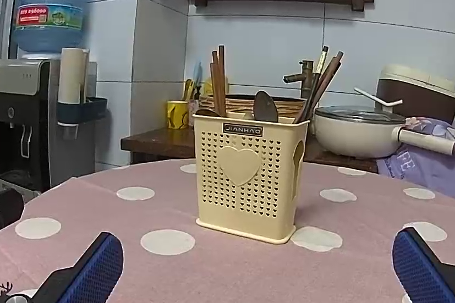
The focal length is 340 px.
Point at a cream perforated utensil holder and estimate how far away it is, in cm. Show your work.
Location: (248, 164)
Edges: (196, 170), (298, 183)
Size in pixels = √((298 - 196)² + (183 - 170)²) = 103 px
Physical size ≈ 13.5 cm
Distance = focal length × physical size / size in pixels = 340 × 13.5 / 103 = 44.6 cm
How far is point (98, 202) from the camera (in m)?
0.500
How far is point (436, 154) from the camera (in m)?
0.807
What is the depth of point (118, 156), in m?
1.124
